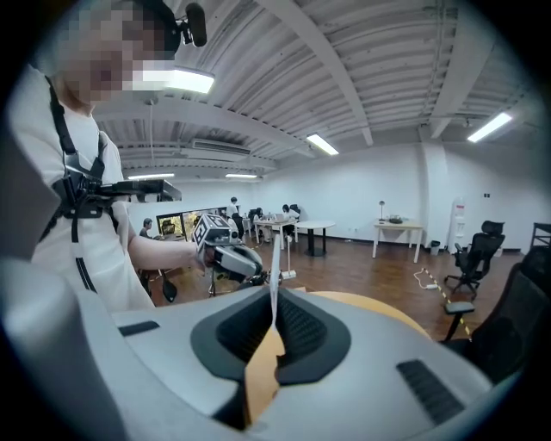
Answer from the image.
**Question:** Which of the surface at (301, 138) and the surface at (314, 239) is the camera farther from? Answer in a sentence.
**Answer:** Checking the surface at (301, 138) against the surface at (314, 239), the farther from the camera turns out to be the surface at (314, 239).

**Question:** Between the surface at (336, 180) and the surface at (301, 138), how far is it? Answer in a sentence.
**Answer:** The surface at (336, 180) lies at a distance from the surface at (301, 138) of about 1.58 meters.

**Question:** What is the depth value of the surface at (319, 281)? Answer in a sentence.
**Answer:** The distance between the lens and the surface at (319, 281) is 2.04 meters.

